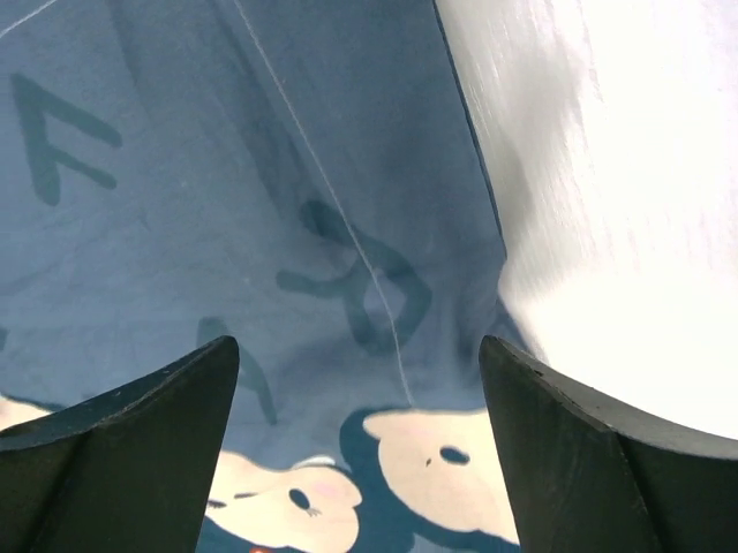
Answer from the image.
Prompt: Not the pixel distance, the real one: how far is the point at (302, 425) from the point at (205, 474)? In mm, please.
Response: 112 mm

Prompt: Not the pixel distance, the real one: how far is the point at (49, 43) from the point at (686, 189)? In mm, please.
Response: 196 mm

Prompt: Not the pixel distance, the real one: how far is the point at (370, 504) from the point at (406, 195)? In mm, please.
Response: 195 mm

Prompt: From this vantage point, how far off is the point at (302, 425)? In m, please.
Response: 0.23 m

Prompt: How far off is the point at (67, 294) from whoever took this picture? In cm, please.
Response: 21 cm

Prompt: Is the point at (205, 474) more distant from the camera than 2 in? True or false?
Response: true

